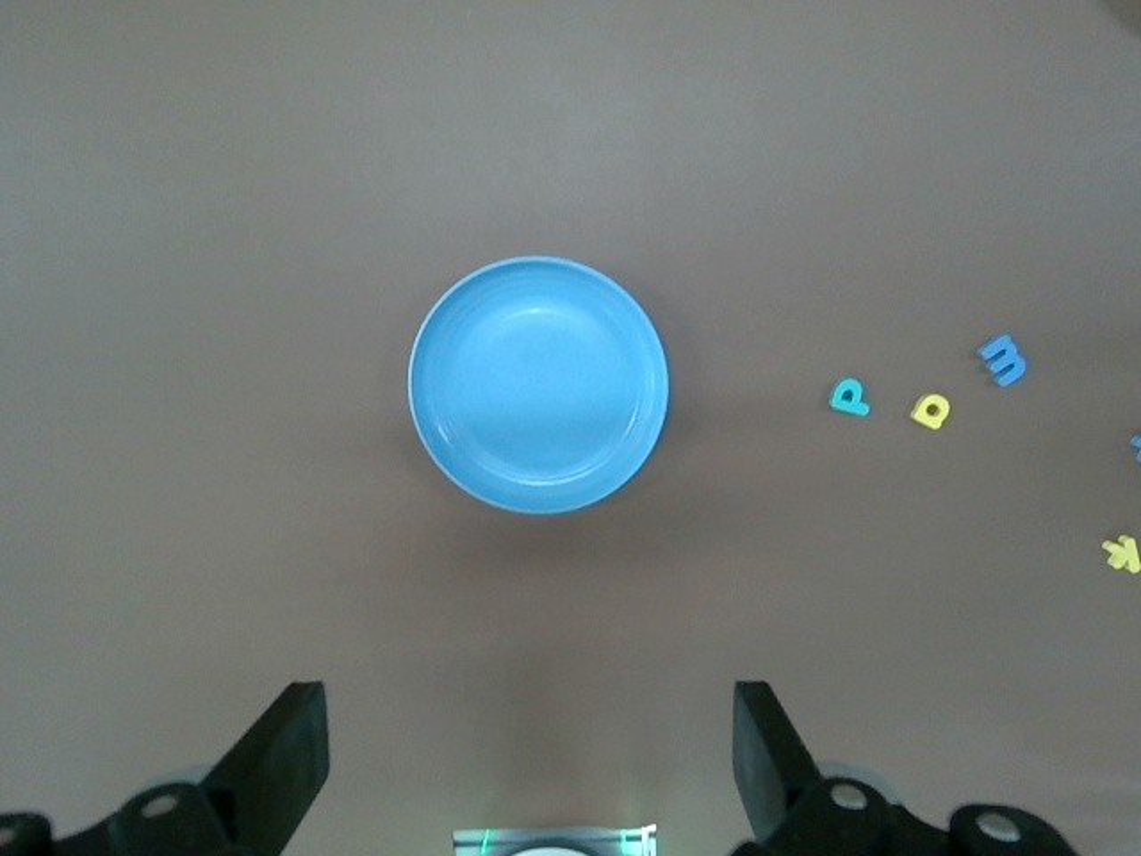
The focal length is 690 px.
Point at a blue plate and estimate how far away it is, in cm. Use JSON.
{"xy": [537, 370], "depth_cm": 54.1}
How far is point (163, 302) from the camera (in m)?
0.538
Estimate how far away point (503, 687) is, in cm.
61.3
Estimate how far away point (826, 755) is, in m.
0.625
